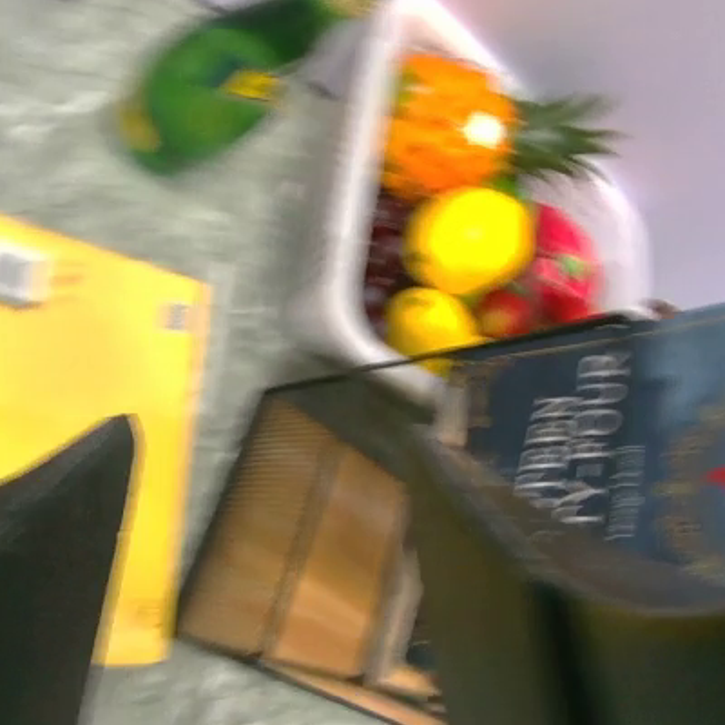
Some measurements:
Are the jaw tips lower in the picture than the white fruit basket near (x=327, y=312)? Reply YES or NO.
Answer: YES.
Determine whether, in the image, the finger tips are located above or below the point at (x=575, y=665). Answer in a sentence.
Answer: In the image, the finger tips are above the point at (x=575, y=665).
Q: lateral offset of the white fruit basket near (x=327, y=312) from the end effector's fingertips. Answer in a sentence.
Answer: To line the gripper up with the white fruit basket, it needs to move 0.021 meters right.
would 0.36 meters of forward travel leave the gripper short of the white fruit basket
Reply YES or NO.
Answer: NO.
